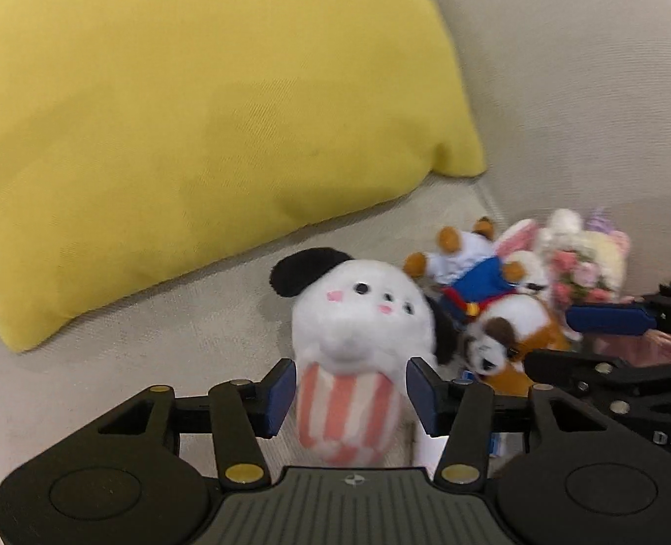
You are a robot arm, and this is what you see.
pixel x=173, y=71 depth - 5.0 inches
farther one between pixel x=61, y=147 and pixel x=276, y=152 - Pixel x=276, y=152
closer one (pixel x=209, y=104, pixel x=646, y=275) - Pixel x=209, y=104
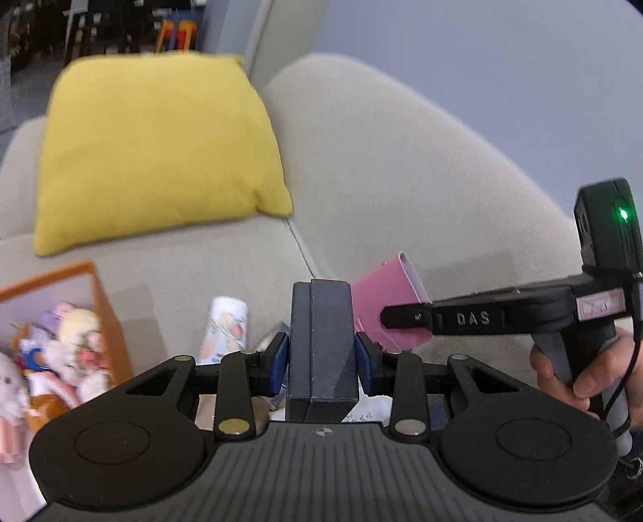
pixel x=194, y=241 depth - 14.9 inches
farther one between pixel x=388, y=90 and pixel x=289, y=481 - Pixel x=388, y=90
closer one (pixel x=156, y=493, pixel x=562, y=151) - Pixel x=156, y=493
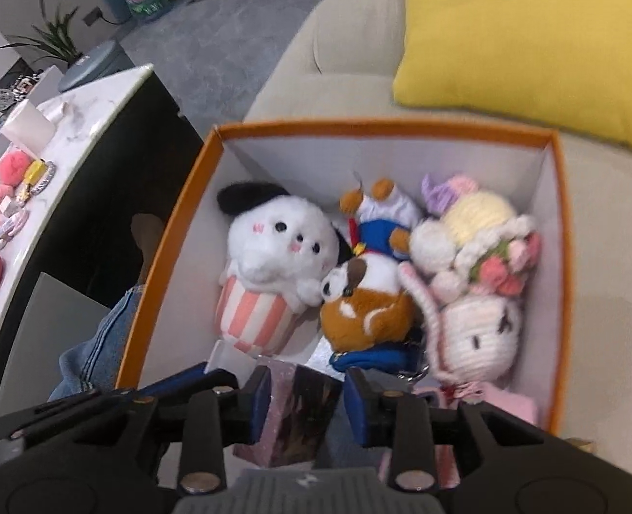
pixel x=437, y=420 depth - 3.3 inches
farther one between pixel x=359, y=276 and pixel x=479, y=16 - Pixel x=479, y=16
closer one (pixel x=602, y=371, pixel x=562, y=130) - Pixel x=602, y=371
